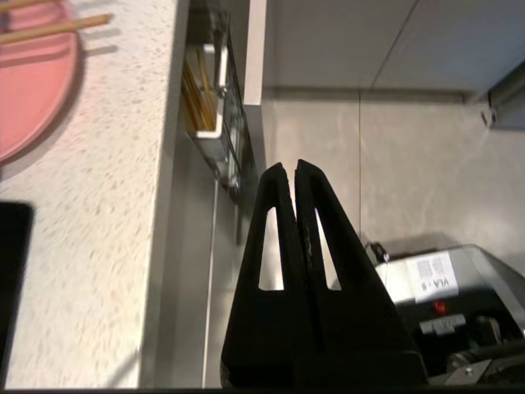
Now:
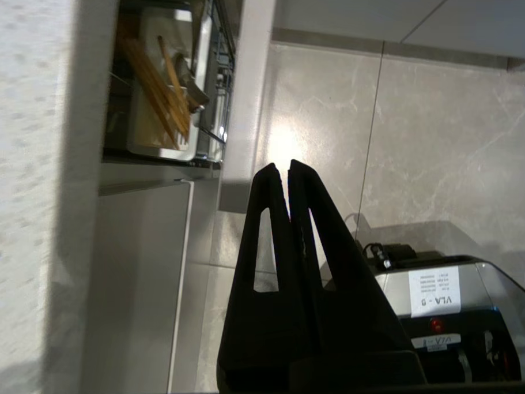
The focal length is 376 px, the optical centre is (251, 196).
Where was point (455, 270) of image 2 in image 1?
[446, 254]
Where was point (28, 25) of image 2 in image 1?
[150, 3]
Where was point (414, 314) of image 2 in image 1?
[417, 298]
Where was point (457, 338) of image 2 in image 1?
[462, 319]
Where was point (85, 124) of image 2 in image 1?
[174, 49]
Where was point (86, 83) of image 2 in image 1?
[175, 30]
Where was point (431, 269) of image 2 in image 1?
[425, 255]
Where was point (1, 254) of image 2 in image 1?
[136, 101]
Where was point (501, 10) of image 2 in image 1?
[435, 47]
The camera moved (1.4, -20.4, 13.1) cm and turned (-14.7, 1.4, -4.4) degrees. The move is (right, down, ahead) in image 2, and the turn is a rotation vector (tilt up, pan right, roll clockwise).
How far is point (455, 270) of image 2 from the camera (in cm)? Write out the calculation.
Match in image 1: (446, 254)
Lens distortion: small
Corrected for the turn = (446, 254) rotated by (14.7, -1.4, 4.4) degrees = (431, 171)
Shift in y = 171 − 270 = -99 px
Pixels from centre = 171 − 196 = -25 px
Depth = (focal length × move down − pixels from centre × move ahead) ÷ shift = (376 × (-20.4) − (-25) × 13.1) ÷ (-99) = (-7670.4 − (-327.5)) ÷ (-99) = -7342.9 ÷ (-99) = 74.2 cm
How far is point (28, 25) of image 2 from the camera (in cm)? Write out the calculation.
Match in image 1: (150, 3)
Lens distortion: small
Corrected for the turn = (150, 3) rotated by (14.7, -1.4, 4.4) degrees = (141, -153)
Shift in y = -153 − 25 = -178 px
Pixels from centre = -153 − 196 = -349 px
Depth = (focal length × move down − pixels from centre × move ahead) ÷ shift = (376 × (-20.4) − (-349) × 13.1) ÷ (-178) = (-7670.4 − (-4571.9)) ÷ (-178) = -3098.5 ÷ (-178) = 17.4 cm
